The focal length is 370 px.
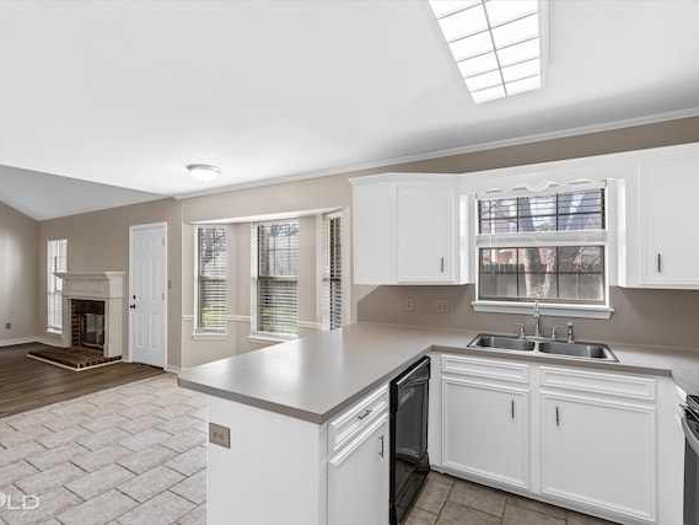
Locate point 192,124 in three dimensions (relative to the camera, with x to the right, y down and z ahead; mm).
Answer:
(-1173, -1026, 2729)

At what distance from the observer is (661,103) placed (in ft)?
7.77

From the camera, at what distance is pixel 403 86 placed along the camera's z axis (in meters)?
2.15

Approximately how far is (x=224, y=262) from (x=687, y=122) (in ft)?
16.5

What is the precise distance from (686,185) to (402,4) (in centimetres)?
204

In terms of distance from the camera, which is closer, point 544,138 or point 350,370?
point 350,370

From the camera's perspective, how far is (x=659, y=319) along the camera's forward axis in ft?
8.29

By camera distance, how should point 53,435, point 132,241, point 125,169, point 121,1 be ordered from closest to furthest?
point 121,1 → point 53,435 → point 125,169 → point 132,241

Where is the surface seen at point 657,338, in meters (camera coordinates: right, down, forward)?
(2.13, 0.53, 2.53)

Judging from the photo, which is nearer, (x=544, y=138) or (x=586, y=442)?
(x=586, y=442)

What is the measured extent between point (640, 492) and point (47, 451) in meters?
4.23

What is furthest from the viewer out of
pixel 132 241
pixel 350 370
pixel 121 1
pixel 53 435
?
pixel 132 241

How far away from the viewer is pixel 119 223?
6173 mm

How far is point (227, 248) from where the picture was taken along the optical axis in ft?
17.0

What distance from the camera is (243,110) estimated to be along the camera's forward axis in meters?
2.48

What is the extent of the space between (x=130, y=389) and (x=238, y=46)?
445 cm

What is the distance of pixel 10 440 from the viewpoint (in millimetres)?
3190

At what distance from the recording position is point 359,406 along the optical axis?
169 centimetres

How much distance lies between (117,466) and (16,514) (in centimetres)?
60

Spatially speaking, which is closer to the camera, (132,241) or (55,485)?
(55,485)

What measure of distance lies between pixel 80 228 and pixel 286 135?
19.9 ft

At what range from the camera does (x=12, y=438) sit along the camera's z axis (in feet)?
10.6

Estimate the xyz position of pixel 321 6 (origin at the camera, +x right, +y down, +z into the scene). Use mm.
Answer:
(-116, -1045, 1497)
